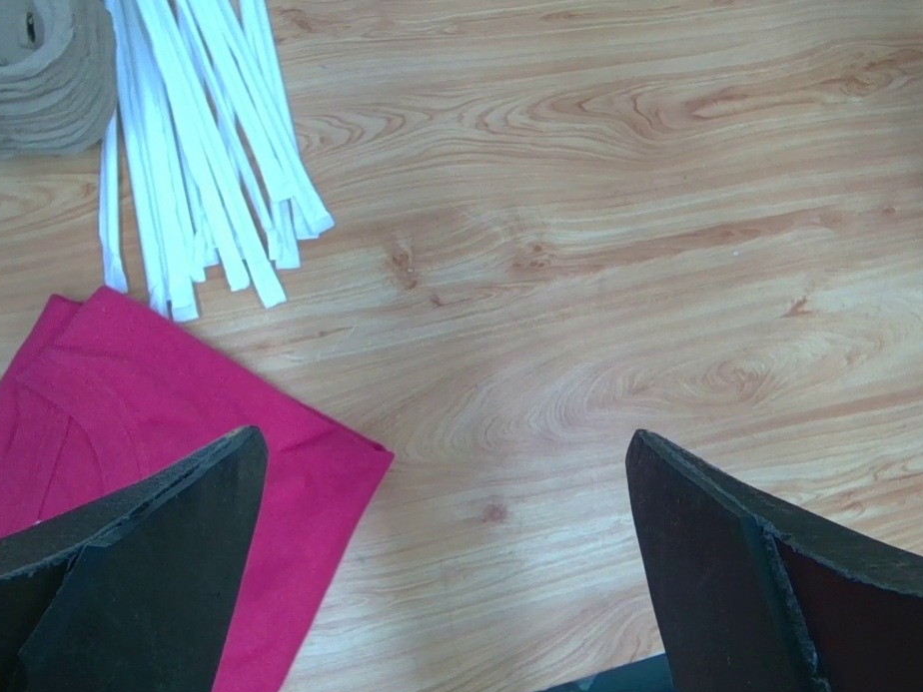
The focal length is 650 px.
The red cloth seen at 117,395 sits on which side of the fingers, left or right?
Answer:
left
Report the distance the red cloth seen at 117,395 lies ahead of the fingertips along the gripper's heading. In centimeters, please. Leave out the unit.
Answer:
14.2
